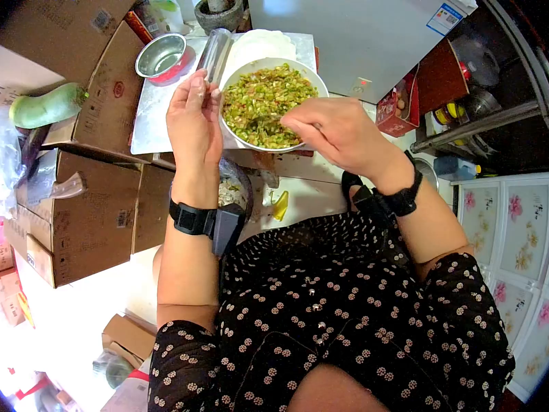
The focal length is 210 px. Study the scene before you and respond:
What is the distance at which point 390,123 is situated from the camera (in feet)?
2.272

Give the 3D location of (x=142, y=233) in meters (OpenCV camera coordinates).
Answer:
(-0.411, 0.085, 0.567)

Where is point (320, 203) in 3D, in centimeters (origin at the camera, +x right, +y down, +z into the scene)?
(19.4, -0.9, 87.2)

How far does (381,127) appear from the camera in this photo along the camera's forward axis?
77.0cm

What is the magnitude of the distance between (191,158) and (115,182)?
0.374 metres

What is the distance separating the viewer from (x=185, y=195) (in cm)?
24.6

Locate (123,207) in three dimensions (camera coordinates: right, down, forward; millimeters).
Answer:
(-412, 4, 474)

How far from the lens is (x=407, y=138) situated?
0.837 m

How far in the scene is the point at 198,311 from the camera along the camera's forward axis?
0.255 metres

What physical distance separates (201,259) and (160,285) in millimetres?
83

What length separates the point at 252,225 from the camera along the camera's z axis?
2.542 feet

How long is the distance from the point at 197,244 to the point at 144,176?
0.420 m

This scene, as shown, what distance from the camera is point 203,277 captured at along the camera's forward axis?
0.270 metres

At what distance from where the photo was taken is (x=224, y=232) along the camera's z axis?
25.6 cm

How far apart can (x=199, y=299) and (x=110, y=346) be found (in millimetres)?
963

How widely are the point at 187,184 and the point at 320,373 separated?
25.3 cm

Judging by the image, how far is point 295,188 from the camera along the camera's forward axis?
843 mm
